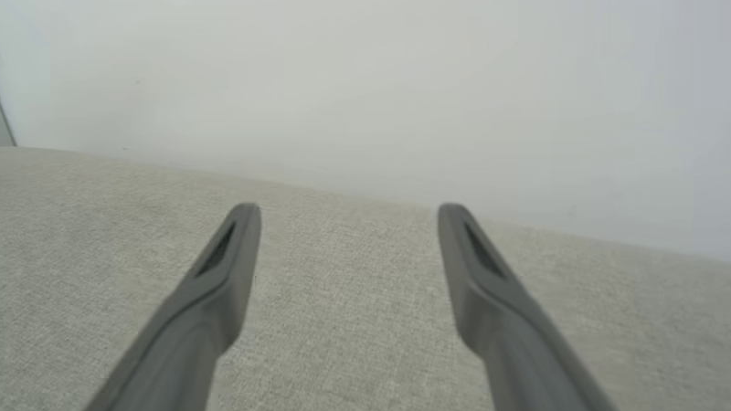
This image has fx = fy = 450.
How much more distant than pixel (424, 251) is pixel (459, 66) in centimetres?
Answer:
around 15.7cm
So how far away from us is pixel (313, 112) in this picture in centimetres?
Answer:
around 55.0cm
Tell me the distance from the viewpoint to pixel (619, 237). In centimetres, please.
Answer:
around 49.0cm
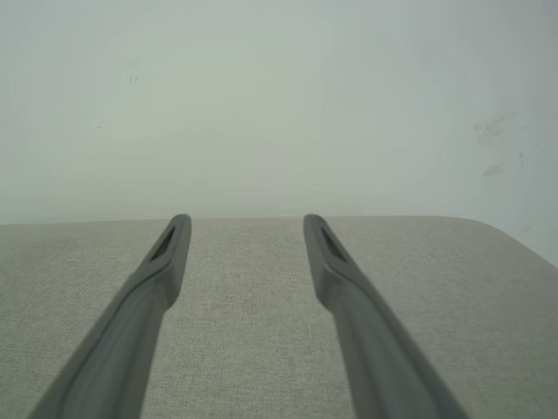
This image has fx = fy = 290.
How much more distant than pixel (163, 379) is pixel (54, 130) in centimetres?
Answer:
around 36.8cm
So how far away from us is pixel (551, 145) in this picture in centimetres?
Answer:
around 63.4cm
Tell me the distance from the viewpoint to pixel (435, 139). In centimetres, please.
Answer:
around 62.5cm
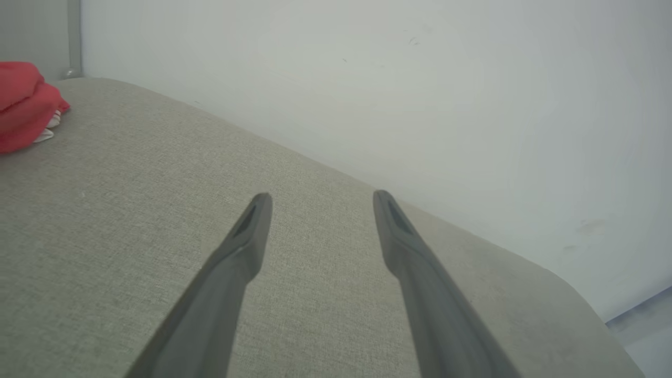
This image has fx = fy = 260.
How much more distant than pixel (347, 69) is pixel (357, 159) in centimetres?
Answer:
around 10.1cm
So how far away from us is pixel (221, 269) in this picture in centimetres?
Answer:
around 7.1cm
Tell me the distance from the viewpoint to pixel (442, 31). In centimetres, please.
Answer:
around 50.3cm
